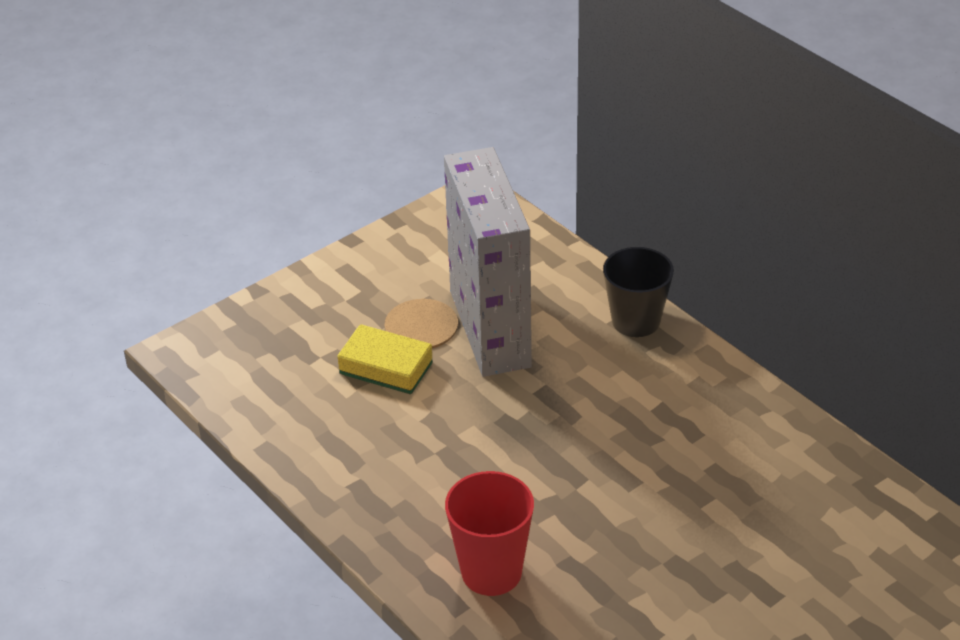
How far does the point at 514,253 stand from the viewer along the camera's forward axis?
1.933 metres

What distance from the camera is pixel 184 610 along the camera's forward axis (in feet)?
8.806

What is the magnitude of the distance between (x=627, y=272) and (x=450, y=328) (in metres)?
0.216

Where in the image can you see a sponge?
(385, 359)

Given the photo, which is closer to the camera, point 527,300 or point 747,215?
point 527,300

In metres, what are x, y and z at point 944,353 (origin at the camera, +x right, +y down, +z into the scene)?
(0.532, 0.038, 2.064)

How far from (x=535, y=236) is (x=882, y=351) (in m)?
0.442

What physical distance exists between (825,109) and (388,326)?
0.559 meters

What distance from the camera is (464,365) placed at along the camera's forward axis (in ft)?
6.748

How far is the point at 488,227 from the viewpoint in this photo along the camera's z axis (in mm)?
1921

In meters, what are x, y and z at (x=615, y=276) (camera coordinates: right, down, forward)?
(0.157, -0.050, 2.090)

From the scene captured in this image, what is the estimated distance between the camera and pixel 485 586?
1.791 metres

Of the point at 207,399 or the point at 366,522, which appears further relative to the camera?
the point at 207,399

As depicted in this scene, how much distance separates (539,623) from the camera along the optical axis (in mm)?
1776

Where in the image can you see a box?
(489, 260)

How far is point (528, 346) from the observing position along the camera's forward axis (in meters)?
2.028

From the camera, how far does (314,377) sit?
80.64 inches

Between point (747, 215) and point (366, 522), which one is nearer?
point (366, 522)

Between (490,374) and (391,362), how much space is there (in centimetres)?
11.4
